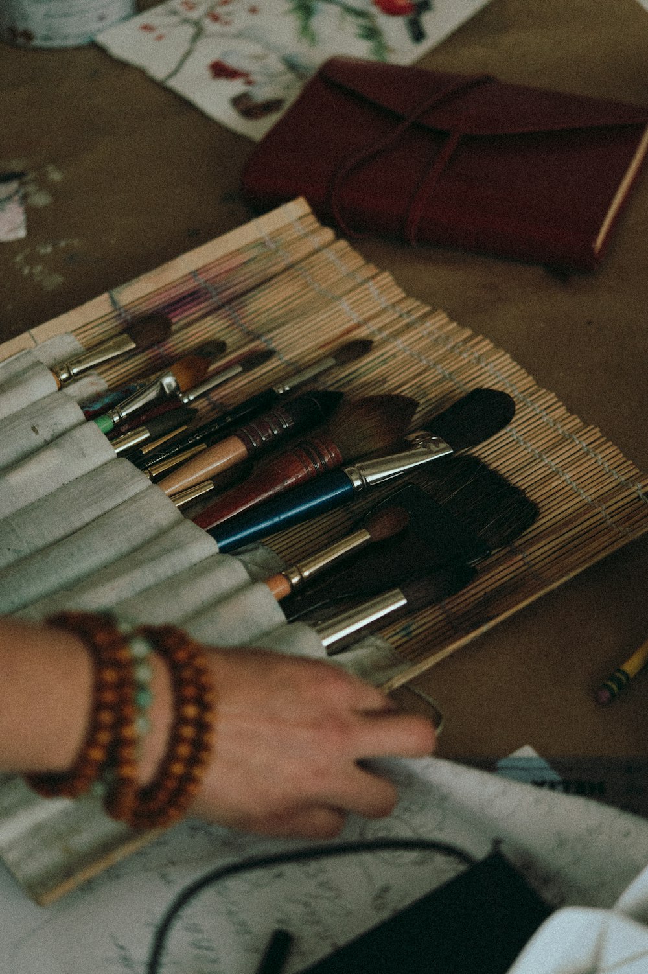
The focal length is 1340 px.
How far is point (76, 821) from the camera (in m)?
0.484
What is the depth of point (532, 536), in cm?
55.7
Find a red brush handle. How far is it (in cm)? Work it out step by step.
Pixel: (274, 479)
Edges: (196, 522), (336, 446)
Apparent size = √((336 − 196)² + (522 − 446)²) = 159 px
Physical size ≈ 6.8 cm
Distance = focal length × physical size ÷ apparent size = 1340 × 6.8 ÷ 159 = 57.3 cm
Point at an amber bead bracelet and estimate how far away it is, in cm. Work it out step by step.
Pixel: (127, 722)
Edges: (137, 627), (139, 828)
Apparent size = √((139 − 137)² + (828 − 627)²) = 201 px
Physical size ≈ 6.8 cm
Distance = focal length × physical size ÷ apparent size = 1340 × 6.8 ÷ 201 = 45.3 cm
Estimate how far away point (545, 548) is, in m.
0.551
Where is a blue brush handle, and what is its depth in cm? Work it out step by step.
Pixel: (286, 509)
Edges: (216, 538), (350, 482)
Apparent size = √((350 − 216)² + (538 − 482)²) = 145 px
Physical size ≈ 6.1 cm
Distance = focal length × physical size ÷ apparent size = 1340 × 6.1 ÷ 145 = 56.4 cm
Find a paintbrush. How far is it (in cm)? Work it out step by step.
Pixel: (365, 474)
Edges: (216, 540), (512, 400)
Apparent size = √((512 − 216)² + (540 − 400)²) = 327 px
Physical size ≈ 13.9 cm
Distance = focal length × physical size ÷ apparent size = 1340 × 13.9 ÷ 327 = 57.0 cm
